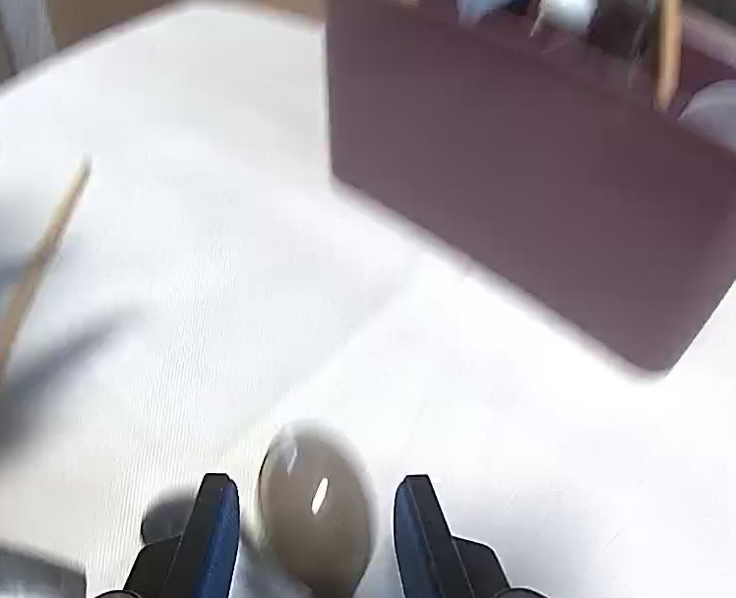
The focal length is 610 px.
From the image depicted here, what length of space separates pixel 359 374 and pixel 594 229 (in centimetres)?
9.4

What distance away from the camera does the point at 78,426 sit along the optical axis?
7.28 inches

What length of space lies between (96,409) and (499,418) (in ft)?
0.449

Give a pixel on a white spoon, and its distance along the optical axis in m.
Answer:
[733, 117], 0.182 m

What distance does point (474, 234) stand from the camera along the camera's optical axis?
234 millimetres

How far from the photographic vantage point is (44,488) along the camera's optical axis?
16.9cm

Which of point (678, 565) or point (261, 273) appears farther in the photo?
point (261, 273)

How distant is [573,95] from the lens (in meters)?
0.168

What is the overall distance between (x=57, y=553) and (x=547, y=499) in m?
0.153

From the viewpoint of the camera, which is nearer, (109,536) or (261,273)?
(109,536)

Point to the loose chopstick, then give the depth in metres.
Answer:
[3, 339], 0.207 metres

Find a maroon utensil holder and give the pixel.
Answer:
(517,182)

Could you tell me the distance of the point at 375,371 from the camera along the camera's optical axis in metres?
0.208

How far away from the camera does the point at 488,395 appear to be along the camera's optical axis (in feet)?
0.666

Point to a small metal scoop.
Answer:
[15,575]

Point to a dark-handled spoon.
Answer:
(320, 505)

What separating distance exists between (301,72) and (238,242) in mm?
157

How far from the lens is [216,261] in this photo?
240 millimetres

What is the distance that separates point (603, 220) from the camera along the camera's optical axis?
7.38 inches

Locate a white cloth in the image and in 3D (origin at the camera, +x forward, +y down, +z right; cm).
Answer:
(614, 456), at (18.8, 5.2, 8.4)

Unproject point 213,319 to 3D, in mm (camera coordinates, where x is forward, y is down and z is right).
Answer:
(220, 7, -57)

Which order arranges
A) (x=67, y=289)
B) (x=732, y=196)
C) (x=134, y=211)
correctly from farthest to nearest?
1. (x=134, y=211)
2. (x=67, y=289)
3. (x=732, y=196)

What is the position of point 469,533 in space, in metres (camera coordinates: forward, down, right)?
(0.169, 0.069, 0.031)
